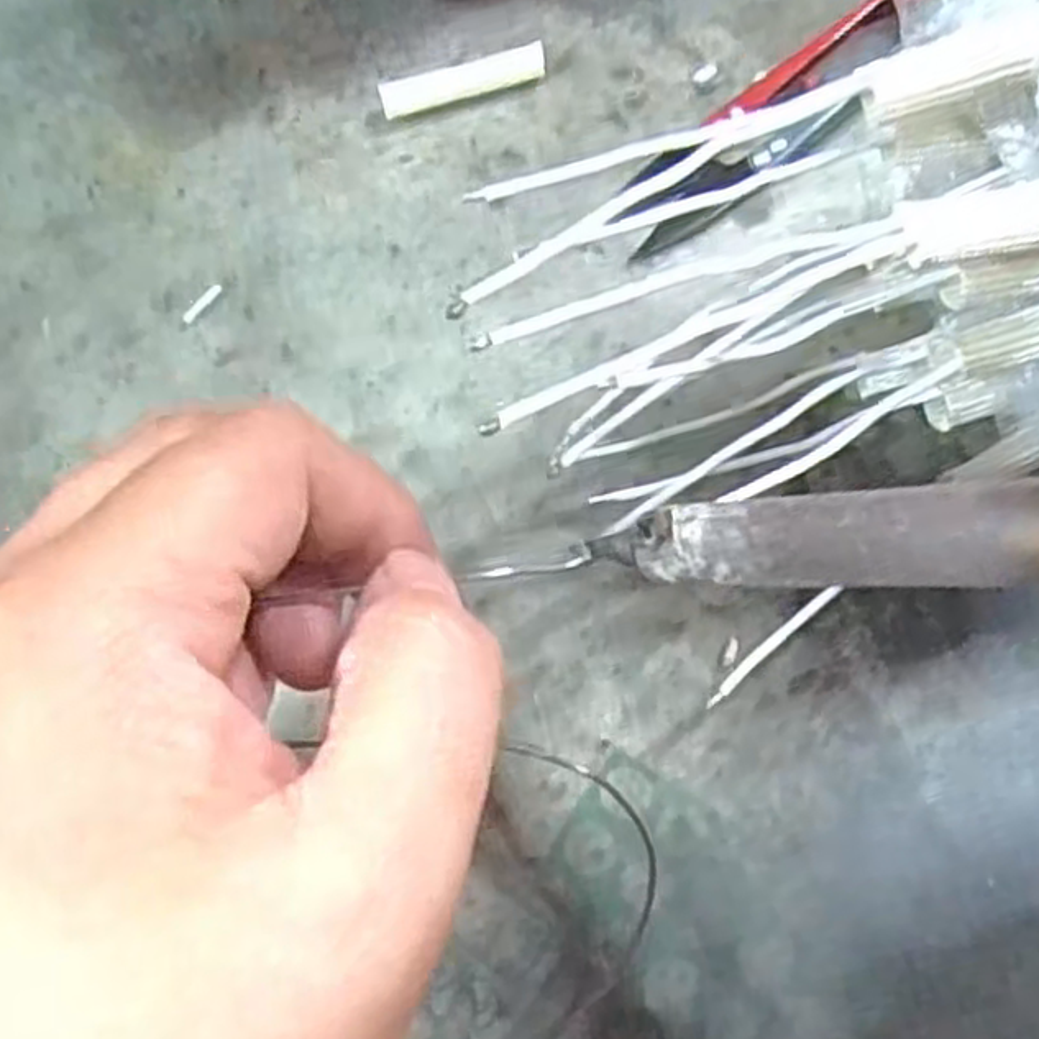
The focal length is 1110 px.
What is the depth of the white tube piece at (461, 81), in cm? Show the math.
Endpoints: (381, 104), (545, 60)
True size ≈ 4.1 cm
Size in pixels = sqrt((545 - 381)^2 + (104 - 60)^2) = 170 px
Depth = focal length * true size / size in pixels = 1110 * 4.1 / 170 = 26.8 cm
